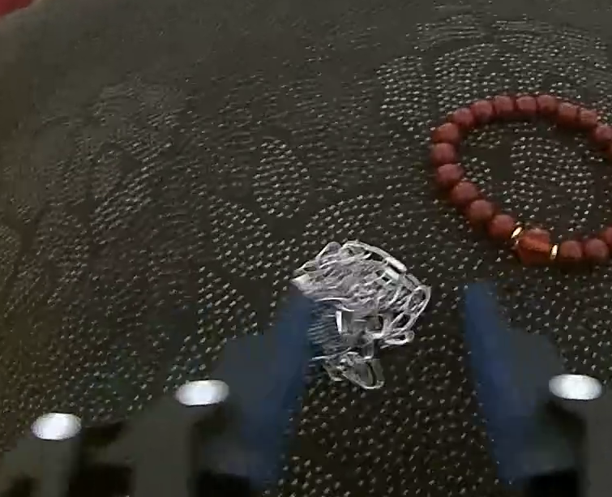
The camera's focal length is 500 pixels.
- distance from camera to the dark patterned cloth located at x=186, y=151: 166mm
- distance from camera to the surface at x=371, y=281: 134mm
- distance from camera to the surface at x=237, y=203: 153mm
